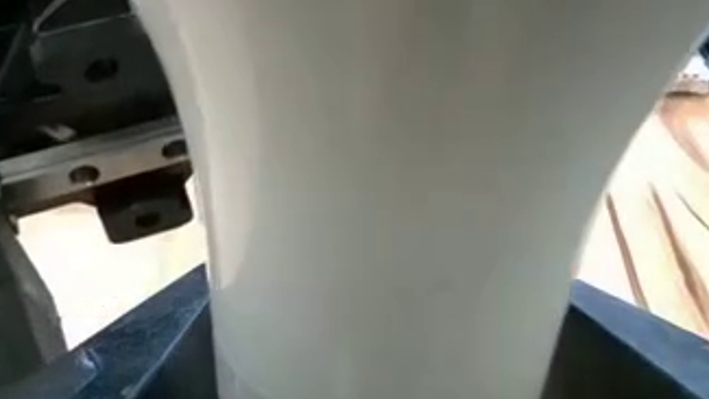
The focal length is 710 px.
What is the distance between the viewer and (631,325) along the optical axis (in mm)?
82

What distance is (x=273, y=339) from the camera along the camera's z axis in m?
0.075

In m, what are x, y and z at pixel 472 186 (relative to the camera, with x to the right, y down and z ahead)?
(0.010, -0.001, 0.062)

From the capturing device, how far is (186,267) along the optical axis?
394 millimetres

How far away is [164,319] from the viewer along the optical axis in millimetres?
81

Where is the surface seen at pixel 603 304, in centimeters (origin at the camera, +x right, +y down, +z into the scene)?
(3.0, 1.3, 8.9)

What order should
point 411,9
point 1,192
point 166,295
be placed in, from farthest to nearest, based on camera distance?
1. point 1,192
2. point 166,295
3. point 411,9

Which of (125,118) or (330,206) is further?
(125,118)

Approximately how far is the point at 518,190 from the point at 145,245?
0.368 metres

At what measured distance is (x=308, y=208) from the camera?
6.5 cm

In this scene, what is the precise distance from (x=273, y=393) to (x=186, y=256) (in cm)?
33.3

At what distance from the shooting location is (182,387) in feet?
0.254

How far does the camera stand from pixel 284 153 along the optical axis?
2.46 inches

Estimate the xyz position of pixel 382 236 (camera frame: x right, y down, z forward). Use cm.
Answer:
(0.2, 0.3, 6.5)

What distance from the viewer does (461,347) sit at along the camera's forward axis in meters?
0.074

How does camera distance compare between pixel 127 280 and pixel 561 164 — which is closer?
pixel 561 164

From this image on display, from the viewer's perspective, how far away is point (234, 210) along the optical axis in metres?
0.070

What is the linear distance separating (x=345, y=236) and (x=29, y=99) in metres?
0.089

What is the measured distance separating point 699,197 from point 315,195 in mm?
429

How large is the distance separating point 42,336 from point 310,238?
83 millimetres

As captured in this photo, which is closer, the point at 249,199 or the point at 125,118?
the point at 249,199

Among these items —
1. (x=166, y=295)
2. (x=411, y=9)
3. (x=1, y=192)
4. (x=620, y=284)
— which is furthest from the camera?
(x=620, y=284)

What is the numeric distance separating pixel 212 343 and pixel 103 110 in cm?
6.6
